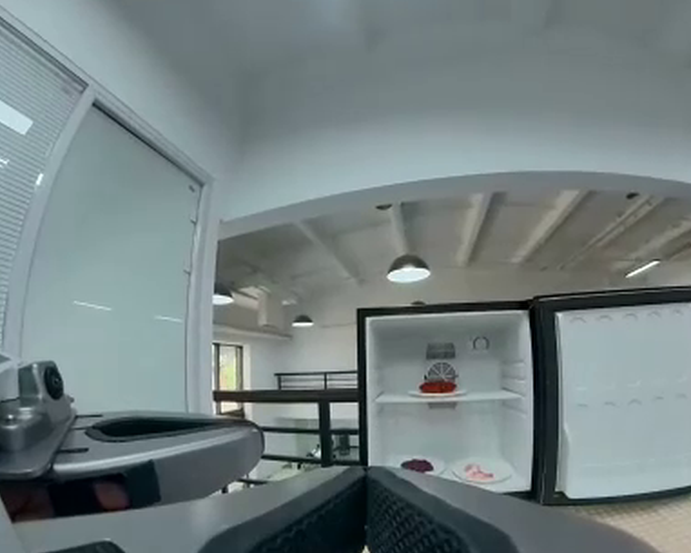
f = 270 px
Q: Work out how much farther pixel column 563, row 209 lies from the camera than pixel column 590, row 503 does.
A: 1.67 m
B: 3.02 m
C: 0.92 m
D: 0.51 m
A: B
Q: Say the depth of pixel column 593, row 356.
A: 0.27 m
B: 0.42 m
C: 0.65 m
A: B
Q: Is pixel column 323, row 407 less than 3 m out from the lens?
A: No
B: Yes
A: B
